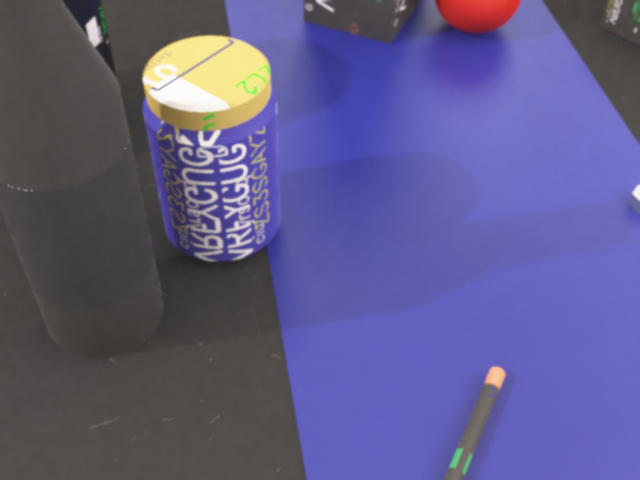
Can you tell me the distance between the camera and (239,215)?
0.42 m

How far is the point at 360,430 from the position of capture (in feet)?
1.24

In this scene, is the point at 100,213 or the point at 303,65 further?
the point at 303,65

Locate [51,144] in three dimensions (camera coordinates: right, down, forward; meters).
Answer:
(-0.101, -0.036, 0.304)

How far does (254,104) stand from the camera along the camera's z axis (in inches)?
14.95

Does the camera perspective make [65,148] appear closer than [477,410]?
Yes

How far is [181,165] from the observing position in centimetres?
39.2

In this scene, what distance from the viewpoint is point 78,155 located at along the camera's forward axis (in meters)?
0.31

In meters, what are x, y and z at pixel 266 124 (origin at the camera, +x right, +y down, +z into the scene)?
(-0.026, -0.056, 0.392)

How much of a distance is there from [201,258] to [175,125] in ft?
0.29

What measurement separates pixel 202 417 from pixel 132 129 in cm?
22.2

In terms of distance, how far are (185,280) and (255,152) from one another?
88 mm

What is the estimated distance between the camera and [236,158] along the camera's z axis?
1.280 ft

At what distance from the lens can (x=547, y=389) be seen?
39.4cm

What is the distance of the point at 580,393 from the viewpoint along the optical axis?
0.39 m

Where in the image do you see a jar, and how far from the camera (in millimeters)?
(214, 146), 381 millimeters

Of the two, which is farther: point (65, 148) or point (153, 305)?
point (153, 305)

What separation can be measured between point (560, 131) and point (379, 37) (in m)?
0.15
